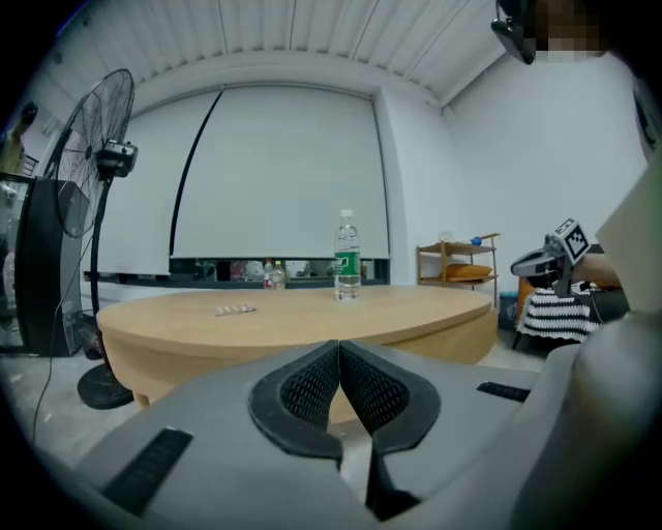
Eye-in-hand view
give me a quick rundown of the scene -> A gripper with black textured jaws faces a light wood table holding a clear bottle with a green label and a pill blister pack. Behind it are white walls, big window blinds and a small wooden shelf with an orange cushion. A person is partly visible on the right, near another gripper with a black and white square marker on it.
How far does the camera sit from the blister strip at pixel 235,310? Measure in m. Round it. -> 0.27 m
The point at 431,340 vs the point at 439,179: is the first one nearer the camera? -> Yes
At what distance from the camera does the point at 400,215 appear? Measure in m. Round it. -> 1.15 m
Compute the depth of the point at 357,316 in camera coordinates. Measure in m. Round it. -> 0.26 m
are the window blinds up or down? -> Pulled down almost all the way
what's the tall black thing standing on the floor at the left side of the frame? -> It's a pedestal fan with a wire cage.
